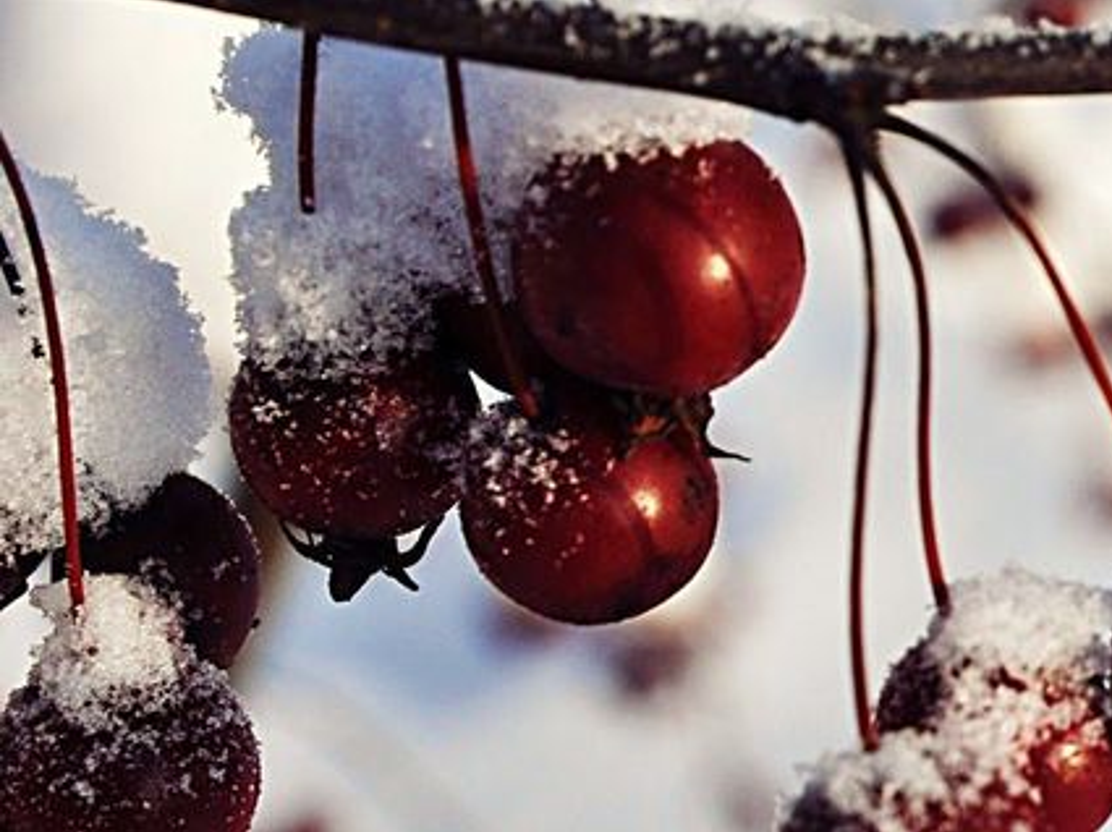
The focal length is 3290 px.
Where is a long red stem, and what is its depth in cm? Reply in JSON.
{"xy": [859, 456], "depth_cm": 14.5}
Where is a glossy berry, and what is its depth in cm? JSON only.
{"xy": [660, 268], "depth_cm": 14.8}
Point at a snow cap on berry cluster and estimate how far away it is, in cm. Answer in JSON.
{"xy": [404, 187], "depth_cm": 16.4}
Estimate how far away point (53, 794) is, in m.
0.161
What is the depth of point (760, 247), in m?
0.151
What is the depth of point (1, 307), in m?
0.168
